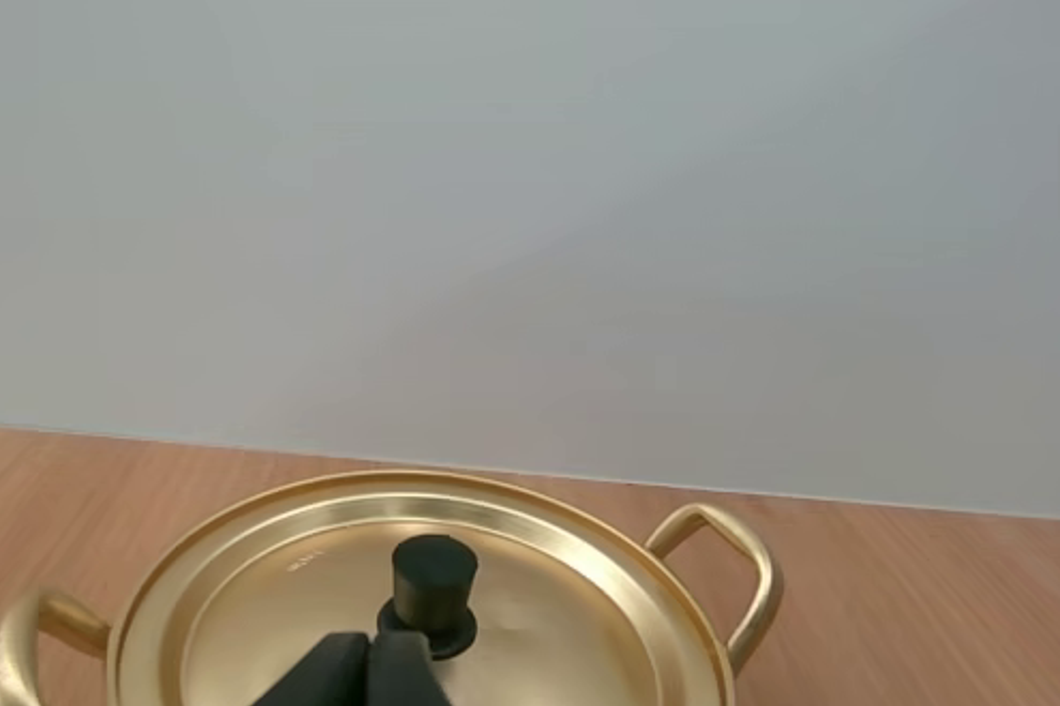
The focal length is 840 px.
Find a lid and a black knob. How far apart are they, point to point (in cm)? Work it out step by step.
Lid: pixel (585, 681), depth: about 23.0 cm
Black knob: pixel (433, 565), depth: about 21.4 cm
Difference across the image: about 5.4 cm
Depth difference = 23.0 - 21.4 = 1.6 cm
Distance = sqrt(difference across the image^2 + depth difference^2) = sqrt(5.4^2 + 1.6^2) = 5.6 cm
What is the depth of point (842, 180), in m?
0.37
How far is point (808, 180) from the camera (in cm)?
37.1
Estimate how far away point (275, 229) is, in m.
0.38
